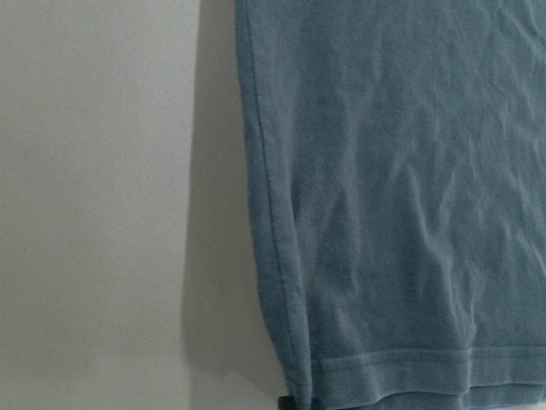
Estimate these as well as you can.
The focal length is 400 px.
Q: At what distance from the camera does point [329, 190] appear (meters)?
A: approximately 0.203 meters
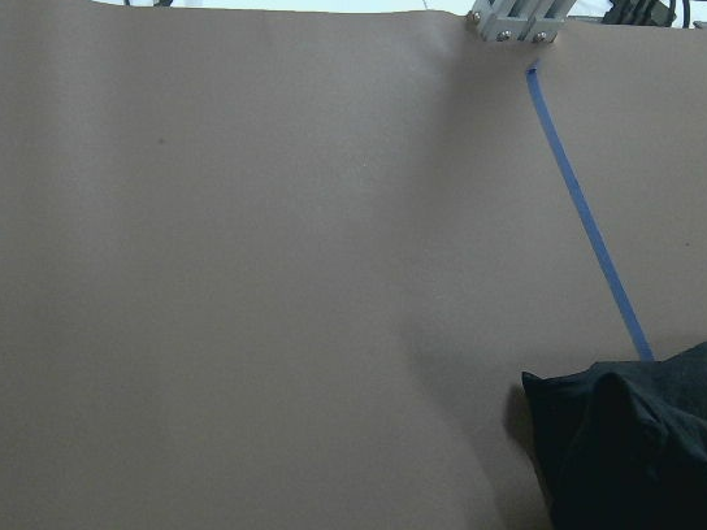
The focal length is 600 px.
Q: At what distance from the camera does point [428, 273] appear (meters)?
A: approximately 0.370 meters
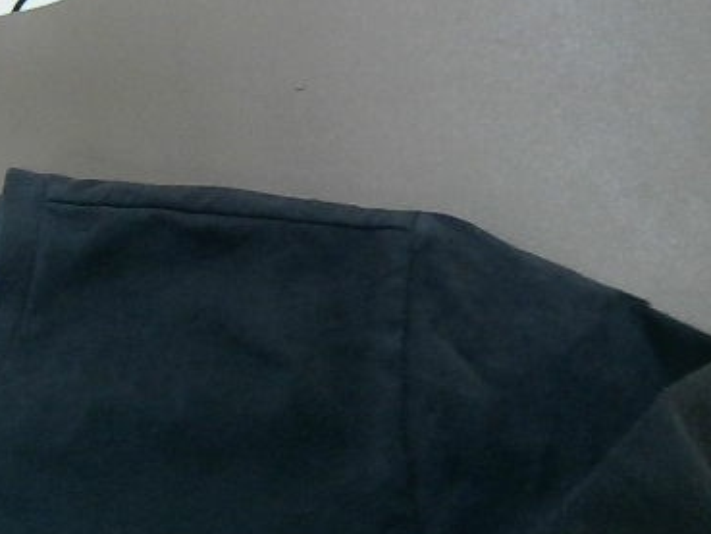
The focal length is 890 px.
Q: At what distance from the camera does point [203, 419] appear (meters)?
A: approximately 0.265 meters
